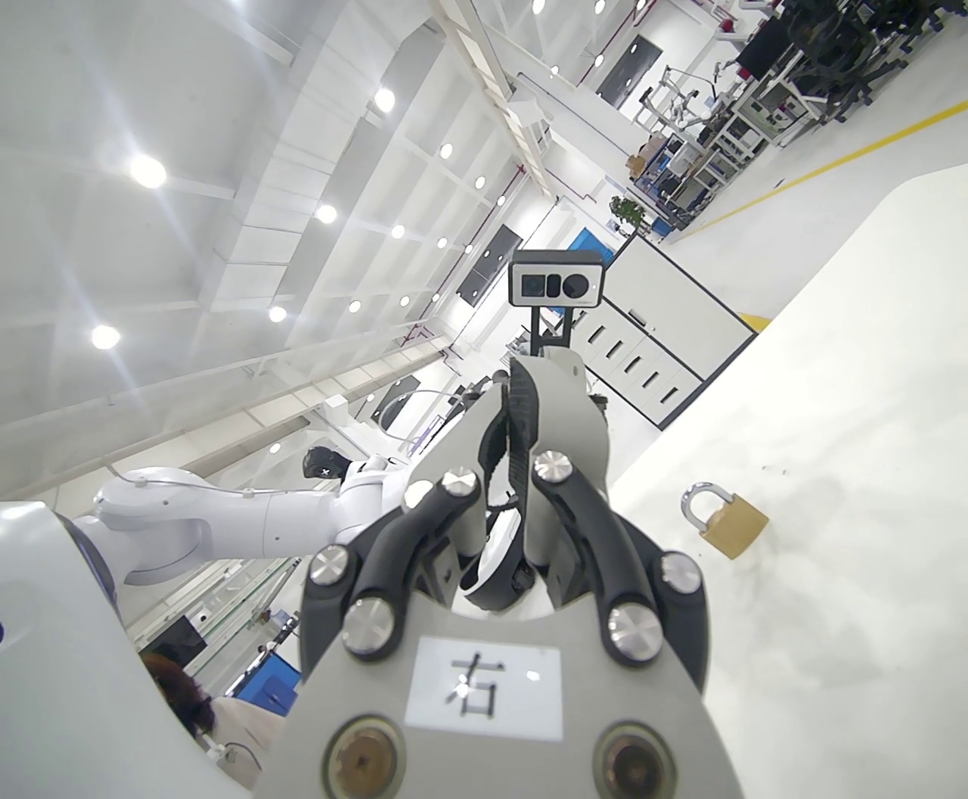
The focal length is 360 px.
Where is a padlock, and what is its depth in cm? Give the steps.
Position in the image: (724, 520)
Endpoints: (686, 490), (753, 541)
Apparent span = √((753 - 686)² + (541 - 490)²) = 84 px
True span ≈ 6.5 cm
Depth = focal length × true span / apparent span = 360 × 6.5 / 84 = 27.9 cm
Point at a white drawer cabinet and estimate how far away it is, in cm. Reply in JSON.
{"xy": [665, 331], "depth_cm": 198.5}
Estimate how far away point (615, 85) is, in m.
5.750
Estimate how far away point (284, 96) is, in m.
2.988
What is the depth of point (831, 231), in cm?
197.8
